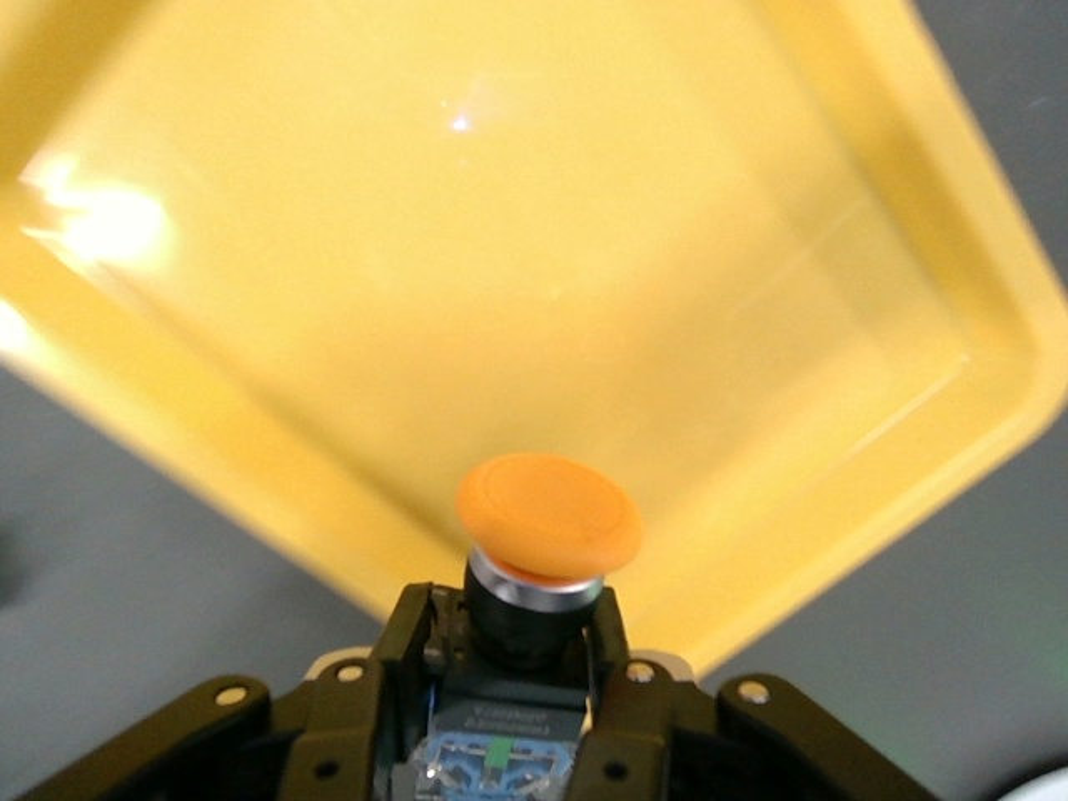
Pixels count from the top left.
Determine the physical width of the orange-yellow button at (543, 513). 38 millimetres
